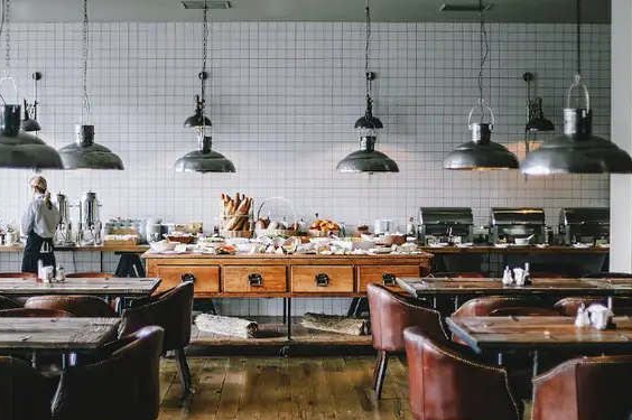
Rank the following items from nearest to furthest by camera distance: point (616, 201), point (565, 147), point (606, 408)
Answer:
point (606, 408), point (565, 147), point (616, 201)

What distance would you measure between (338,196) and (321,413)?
192 inches

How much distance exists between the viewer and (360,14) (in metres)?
9.73

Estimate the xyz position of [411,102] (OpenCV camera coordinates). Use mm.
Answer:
(1197, -1344, 10307)

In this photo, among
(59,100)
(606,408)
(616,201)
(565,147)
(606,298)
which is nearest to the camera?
(606,408)

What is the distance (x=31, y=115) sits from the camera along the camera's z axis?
1010cm

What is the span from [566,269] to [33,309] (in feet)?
21.6

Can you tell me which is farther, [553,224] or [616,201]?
[553,224]

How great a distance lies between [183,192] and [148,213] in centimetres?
51

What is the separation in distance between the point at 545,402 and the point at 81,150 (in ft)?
14.3

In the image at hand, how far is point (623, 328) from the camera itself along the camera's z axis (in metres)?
4.47

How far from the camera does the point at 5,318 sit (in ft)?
15.5

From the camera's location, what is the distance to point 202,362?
741 centimetres

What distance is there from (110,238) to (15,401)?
19.5ft

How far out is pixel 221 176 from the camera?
33.7 feet

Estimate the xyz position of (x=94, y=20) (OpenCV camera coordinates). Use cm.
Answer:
(-271, -231, 1008)

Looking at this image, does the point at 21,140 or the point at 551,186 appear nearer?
the point at 21,140

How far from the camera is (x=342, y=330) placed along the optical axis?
786cm

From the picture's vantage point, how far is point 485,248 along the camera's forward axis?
9.24 metres

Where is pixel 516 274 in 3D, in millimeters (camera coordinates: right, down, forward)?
(1605, 522, 6581)

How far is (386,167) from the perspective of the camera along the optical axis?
7.77 m

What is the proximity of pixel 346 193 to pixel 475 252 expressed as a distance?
1.89 metres
